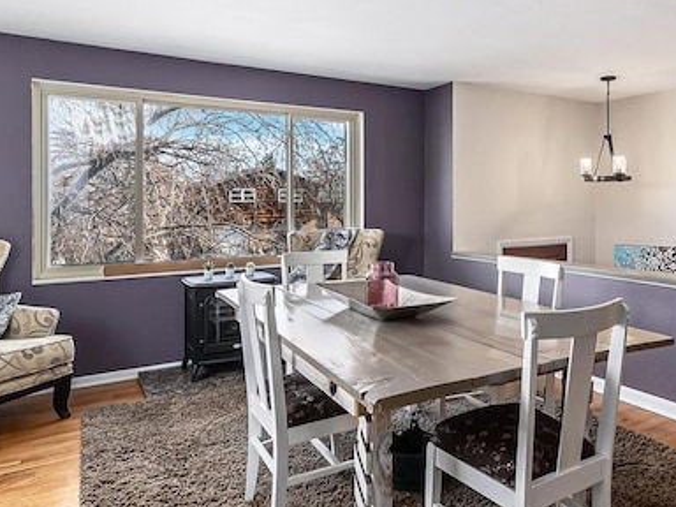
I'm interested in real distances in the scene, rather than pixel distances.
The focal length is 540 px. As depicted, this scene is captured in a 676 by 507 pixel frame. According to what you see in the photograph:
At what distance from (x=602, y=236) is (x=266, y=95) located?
12.1ft

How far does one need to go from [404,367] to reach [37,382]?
8.12 feet

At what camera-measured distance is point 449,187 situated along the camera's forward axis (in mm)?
4577

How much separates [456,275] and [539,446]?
291 cm

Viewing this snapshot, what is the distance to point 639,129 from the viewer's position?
16.1 feet

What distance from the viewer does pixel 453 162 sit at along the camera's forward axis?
4.54 metres

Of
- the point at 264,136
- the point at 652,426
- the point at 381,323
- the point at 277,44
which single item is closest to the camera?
the point at 381,323

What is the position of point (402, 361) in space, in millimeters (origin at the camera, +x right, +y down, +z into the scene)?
(206, 329, 1663)

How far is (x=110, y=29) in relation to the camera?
11.2ft

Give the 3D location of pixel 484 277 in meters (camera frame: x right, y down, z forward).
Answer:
(1.18, 0.19, 4.15)

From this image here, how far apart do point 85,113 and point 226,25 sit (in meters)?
1.32

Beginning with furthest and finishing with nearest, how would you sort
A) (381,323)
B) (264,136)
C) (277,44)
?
(264,136), (277,44), (381,323)

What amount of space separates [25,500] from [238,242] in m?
2.25

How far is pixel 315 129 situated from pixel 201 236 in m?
1.30

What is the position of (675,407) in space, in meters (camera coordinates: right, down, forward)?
(1.94, 0.89, 2.90)

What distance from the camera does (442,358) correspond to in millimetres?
1676

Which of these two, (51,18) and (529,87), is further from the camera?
(529,87)

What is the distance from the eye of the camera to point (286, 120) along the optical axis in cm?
449

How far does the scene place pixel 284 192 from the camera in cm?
454

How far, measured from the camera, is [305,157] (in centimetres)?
460

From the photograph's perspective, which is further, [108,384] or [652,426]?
[108,384]

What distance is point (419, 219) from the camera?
4994 mm

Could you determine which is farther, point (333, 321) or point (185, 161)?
point (185, 161)
